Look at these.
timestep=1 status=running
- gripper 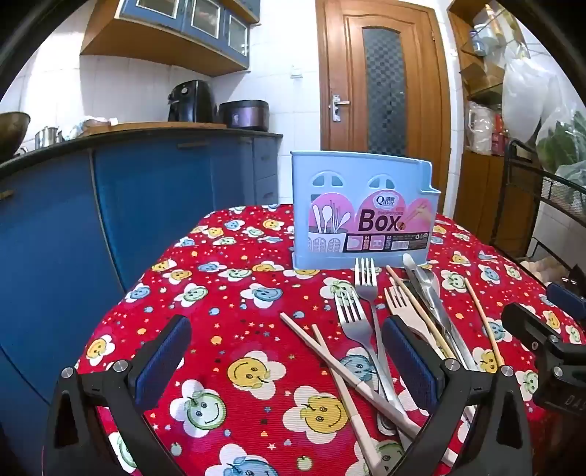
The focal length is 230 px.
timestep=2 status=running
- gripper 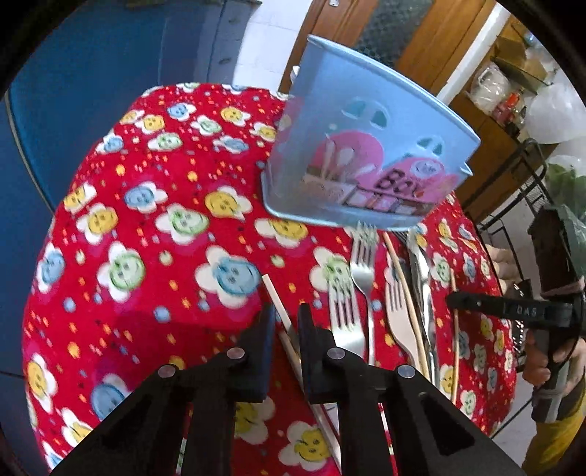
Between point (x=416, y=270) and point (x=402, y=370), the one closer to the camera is point (x=402, y=370).
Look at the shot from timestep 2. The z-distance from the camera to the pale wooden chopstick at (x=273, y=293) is 0.139 metres.
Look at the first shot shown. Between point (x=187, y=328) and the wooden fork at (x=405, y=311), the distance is 0.174 metres.
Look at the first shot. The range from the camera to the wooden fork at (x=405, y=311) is 0.177 metres.
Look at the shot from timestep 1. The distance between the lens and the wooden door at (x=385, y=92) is 1.063 metres.
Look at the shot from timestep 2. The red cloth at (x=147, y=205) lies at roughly 0.155 metres from the camera.
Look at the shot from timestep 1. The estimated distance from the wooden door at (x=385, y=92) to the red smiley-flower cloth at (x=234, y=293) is 1.492 metres.
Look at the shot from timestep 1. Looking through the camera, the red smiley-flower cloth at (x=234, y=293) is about 0.215 metres away.
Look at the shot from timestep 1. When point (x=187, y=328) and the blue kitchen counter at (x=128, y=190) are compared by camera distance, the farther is the blue kitchen counter at (x=128, y=190).
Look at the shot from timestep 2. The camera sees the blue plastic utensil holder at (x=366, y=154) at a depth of 0.137 metres.
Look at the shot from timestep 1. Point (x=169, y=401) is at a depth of 0.109 metres.
